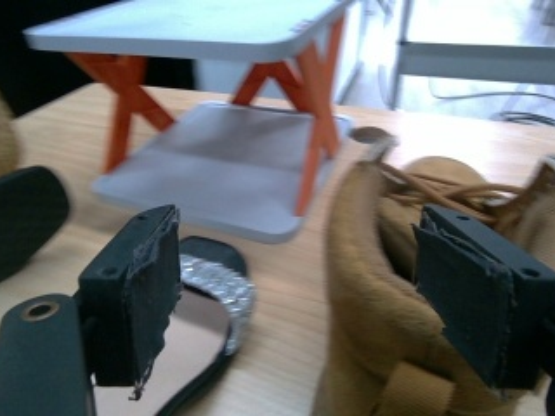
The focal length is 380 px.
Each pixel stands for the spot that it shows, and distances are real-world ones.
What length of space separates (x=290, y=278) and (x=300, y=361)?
2.89 inches

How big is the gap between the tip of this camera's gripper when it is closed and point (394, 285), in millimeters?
35

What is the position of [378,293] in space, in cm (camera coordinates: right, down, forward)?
(3.0, 2.5, 11.3)

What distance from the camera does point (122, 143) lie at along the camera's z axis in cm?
44.1

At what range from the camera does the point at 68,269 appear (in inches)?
12.82

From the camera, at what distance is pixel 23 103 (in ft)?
4.105

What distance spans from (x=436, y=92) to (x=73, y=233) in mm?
2154

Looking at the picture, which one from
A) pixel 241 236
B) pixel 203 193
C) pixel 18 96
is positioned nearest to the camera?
pixel 241 236

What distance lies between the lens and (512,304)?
0.067 meters

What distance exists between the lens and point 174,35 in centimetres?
27.4

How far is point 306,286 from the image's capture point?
300mm

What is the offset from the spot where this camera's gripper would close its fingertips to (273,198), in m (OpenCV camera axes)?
(-0.009, -0.016, 0.267)

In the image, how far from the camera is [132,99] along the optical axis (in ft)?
1.457

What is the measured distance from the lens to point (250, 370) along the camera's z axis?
0.248 m

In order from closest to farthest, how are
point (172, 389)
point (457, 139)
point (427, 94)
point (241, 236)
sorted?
point (172, 389)
point (241, 236)
point (457, 139)
point (427, 94)

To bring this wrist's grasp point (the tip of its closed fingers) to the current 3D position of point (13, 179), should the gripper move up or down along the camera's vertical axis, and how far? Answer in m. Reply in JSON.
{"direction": "up", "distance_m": 0.027}

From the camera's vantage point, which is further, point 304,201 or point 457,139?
point 457,139

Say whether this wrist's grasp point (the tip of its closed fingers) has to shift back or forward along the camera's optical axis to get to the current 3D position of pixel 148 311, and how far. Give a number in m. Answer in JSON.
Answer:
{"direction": "back", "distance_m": 0.035}

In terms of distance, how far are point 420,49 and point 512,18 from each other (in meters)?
1.859

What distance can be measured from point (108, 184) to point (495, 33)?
2.888 metres

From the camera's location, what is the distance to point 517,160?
430 mm

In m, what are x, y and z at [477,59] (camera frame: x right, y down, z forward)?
(0.830, -0.616, 1.582)

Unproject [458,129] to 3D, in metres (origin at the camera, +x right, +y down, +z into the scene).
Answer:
(0.235, -0.102, 0.495)

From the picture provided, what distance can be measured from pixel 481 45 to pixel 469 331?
1801mm

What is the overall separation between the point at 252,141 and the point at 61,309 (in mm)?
424

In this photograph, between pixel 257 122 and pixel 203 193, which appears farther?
pixel 257 122
